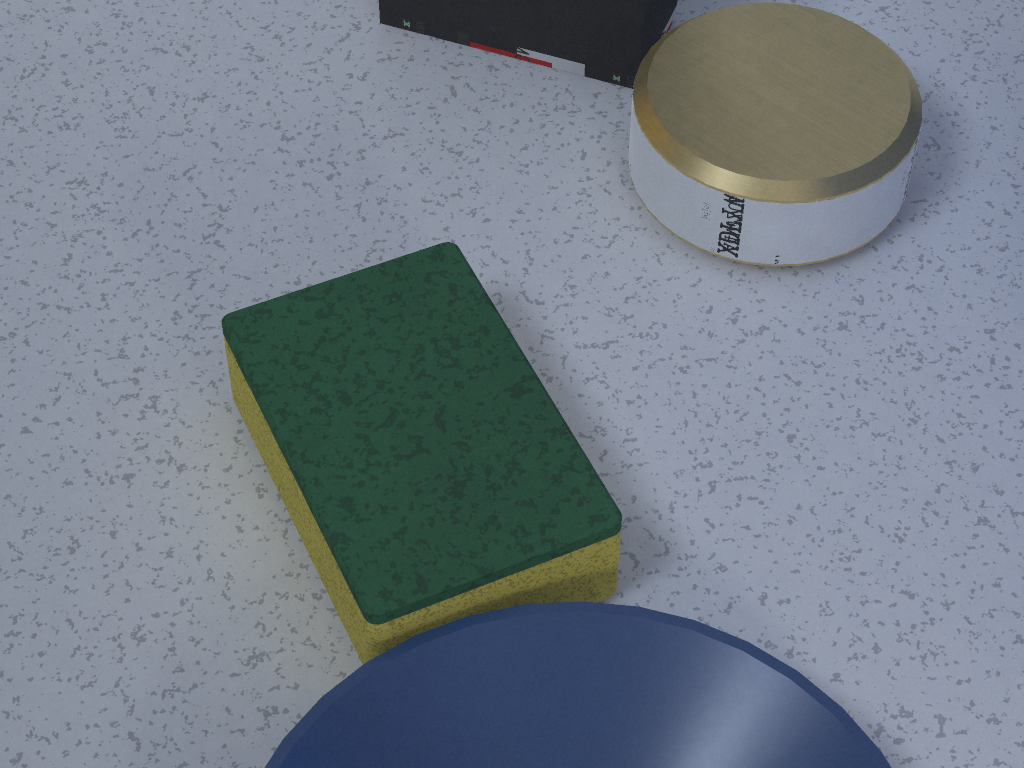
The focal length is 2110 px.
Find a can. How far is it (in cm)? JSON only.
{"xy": [773, 134], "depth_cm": 60.6}
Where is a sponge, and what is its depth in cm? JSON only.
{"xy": [418, 450], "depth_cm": 53.3}
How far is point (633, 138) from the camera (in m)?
0.625
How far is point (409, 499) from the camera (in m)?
0.523
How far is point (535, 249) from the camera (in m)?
0.624
